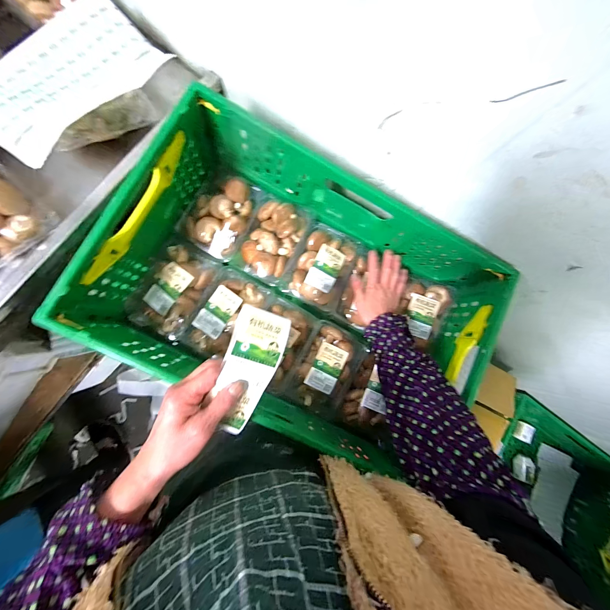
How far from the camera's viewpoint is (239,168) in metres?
0.542

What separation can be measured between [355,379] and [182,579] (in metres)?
0.416

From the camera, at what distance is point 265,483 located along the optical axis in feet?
0.932

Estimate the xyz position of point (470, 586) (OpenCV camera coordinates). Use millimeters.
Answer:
(103, 175, 166)

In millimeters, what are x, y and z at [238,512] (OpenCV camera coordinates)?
(-59, 183, 235)

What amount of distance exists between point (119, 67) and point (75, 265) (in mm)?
333

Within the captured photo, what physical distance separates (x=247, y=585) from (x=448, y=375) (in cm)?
43.2

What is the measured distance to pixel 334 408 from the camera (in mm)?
549

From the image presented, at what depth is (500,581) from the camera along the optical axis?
0.158 metres

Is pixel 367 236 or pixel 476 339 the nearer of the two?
pixel 476 339

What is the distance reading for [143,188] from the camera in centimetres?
39.6

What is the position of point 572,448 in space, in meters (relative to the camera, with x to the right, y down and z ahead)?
(0.976, 0.525, 0.973)

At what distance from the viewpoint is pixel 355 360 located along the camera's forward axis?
22.04 inches

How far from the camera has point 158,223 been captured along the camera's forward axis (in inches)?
19.11

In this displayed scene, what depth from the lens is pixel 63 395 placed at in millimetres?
725

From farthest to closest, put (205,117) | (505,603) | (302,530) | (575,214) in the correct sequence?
(205,117)
(575,214)
(302,530)
(505,603)

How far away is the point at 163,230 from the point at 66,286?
0.209 m

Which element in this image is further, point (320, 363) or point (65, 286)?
point (320, 363)

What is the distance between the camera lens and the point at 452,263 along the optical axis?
522 millimetres

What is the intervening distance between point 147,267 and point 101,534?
41.0 cm

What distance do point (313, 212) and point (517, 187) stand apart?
0.330m

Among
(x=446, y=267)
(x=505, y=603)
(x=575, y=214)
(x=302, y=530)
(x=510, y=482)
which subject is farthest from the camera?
(x=446, y=267)
